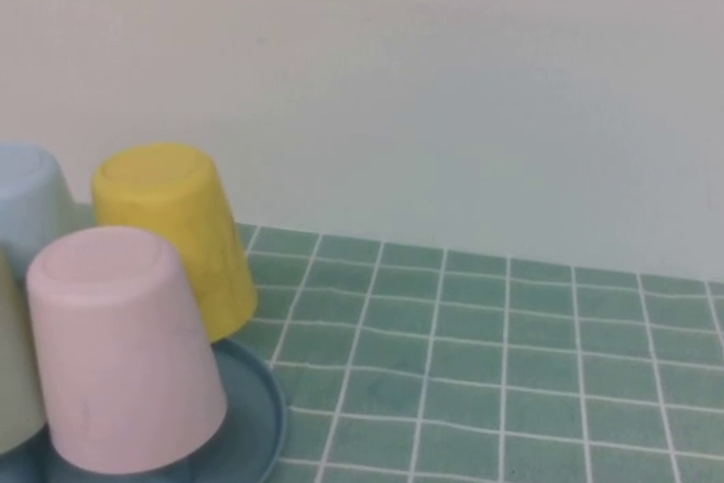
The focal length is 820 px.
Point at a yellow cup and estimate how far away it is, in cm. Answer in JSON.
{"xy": [161, 188], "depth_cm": 36.8}
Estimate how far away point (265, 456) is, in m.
0.42
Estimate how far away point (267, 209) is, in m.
0.59
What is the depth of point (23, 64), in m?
0.55
